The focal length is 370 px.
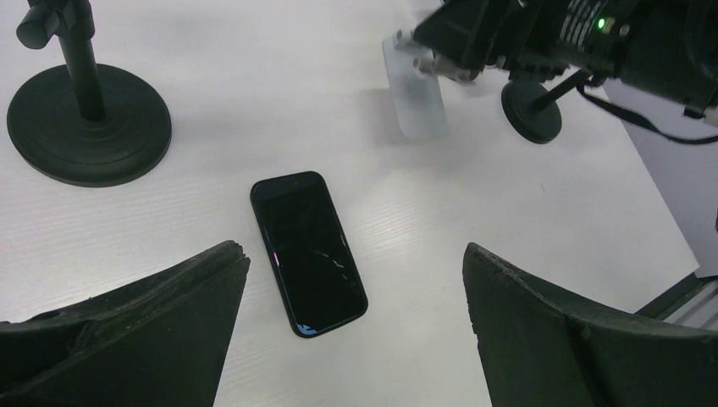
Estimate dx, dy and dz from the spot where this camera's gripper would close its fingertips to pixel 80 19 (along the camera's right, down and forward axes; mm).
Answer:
(-152, -120, 52)

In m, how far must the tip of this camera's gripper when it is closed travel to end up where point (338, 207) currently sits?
0.23

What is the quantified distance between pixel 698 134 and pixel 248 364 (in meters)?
0.79

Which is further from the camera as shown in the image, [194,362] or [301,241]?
[301,241]

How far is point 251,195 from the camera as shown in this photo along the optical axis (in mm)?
341

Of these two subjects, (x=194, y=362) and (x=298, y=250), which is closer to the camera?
(x=194, y=362)

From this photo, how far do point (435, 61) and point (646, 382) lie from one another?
0.31 m

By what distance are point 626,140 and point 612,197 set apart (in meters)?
0.16

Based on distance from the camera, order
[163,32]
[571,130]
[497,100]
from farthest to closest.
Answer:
[571,130]
[497,100]
[163,32]

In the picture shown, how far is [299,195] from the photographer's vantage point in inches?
14.09

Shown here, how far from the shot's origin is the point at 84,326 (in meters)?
0.07

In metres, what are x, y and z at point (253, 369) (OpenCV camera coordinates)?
(-0.091, 0.133, 0.302)

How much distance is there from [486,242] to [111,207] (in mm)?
391

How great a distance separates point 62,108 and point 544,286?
14.22 inches

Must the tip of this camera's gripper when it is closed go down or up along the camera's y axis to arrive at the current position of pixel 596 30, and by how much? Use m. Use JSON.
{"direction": "up", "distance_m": 0.122}

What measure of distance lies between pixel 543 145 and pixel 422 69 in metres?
0.33

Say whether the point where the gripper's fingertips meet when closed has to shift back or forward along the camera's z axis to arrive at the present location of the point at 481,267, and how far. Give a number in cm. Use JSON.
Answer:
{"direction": "back", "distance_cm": 2.6}

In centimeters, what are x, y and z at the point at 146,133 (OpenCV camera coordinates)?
(-18.7, -6.4, 31.4)

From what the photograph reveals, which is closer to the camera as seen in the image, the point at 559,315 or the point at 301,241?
the point at 559,315

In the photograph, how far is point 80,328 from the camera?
0.07 meters

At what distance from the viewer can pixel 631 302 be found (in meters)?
0.53

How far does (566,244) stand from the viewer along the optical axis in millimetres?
510

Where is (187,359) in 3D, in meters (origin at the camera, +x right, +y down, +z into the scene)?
(-0.049, 0.043, 0.102)

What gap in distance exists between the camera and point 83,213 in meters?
0.29

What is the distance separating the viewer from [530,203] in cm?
50.7

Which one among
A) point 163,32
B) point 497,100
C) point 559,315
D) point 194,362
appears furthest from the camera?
point 497,100

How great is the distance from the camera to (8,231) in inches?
10.44
